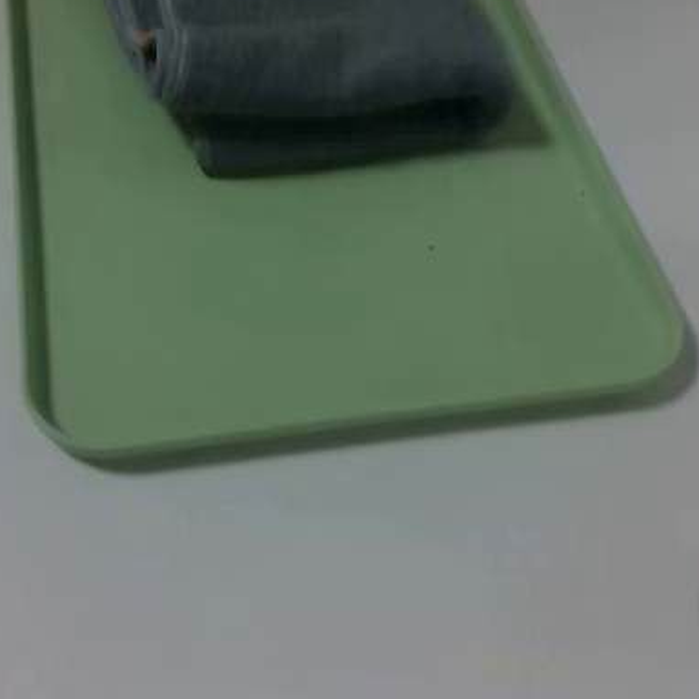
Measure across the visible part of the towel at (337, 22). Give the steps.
Actual size ≈ 16.9 cm
Opposite edges: (124, 51), (476, 4)
Size in pixels = sqrt((476 - 124)^2 + (51 - 4)^2) = 355 px
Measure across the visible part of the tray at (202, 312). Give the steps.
Actual size ≈ 26.7 cm
Opposite edges: (18, 180), (579, 116)
Size in pixels = sqrt((579 - 18)^2 + (180 - 116)^2) = 565 px
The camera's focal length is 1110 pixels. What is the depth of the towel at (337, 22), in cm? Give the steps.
Distance from the camera = focal length * actual size / size in pixels = 1110 * 16.9 / 355 = 52.8 cm
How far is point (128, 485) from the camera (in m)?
0.412
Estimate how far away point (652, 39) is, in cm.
58.3
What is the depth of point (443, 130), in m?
0.524
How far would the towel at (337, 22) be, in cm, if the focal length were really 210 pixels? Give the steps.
Distance from the camera = focal length * actual size / size in pixels = 210 * 16.9 / 355 = 10.0 cm
